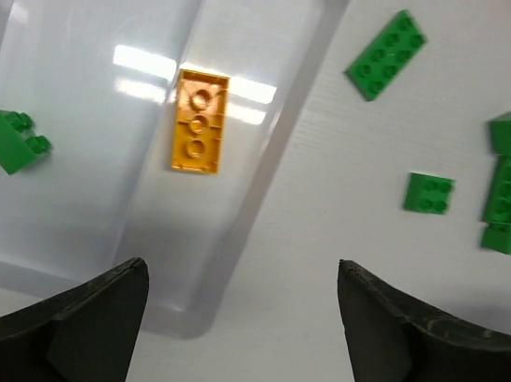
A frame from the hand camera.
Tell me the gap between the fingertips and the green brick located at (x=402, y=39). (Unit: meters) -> 0.241
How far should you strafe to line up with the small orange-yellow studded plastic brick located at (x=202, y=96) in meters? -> left by 0.031
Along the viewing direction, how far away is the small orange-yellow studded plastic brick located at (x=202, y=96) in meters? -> 0.244
